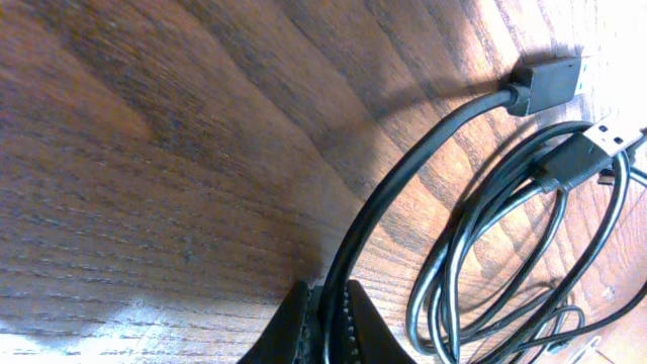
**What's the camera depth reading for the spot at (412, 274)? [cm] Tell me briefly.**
About 12.7 cm from the camera.

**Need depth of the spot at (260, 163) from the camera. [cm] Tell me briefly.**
Somewhere near 6.9 cm.

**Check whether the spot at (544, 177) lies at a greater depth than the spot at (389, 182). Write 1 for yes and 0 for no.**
1

